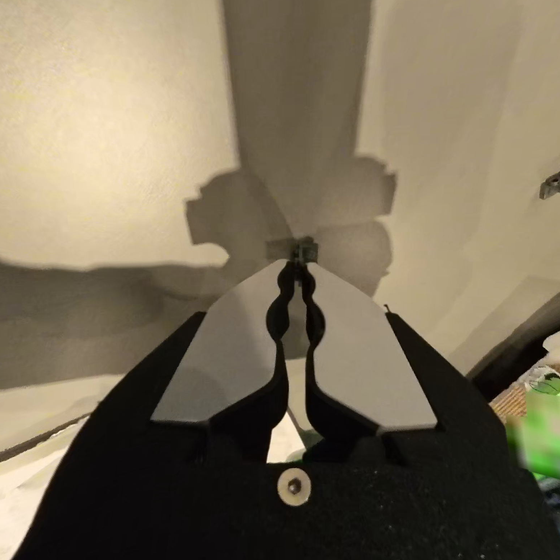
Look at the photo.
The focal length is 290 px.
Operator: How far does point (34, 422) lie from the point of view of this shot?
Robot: 0.176 m
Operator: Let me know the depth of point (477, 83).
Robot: 0.120 m
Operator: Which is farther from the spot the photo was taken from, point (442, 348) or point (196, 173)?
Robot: point (442, 348)
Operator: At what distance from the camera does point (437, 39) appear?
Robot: 0.108 m
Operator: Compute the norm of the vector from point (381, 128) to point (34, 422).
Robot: 0.243 m
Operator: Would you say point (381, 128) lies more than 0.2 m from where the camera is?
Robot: no
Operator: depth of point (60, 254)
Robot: 0.125 m
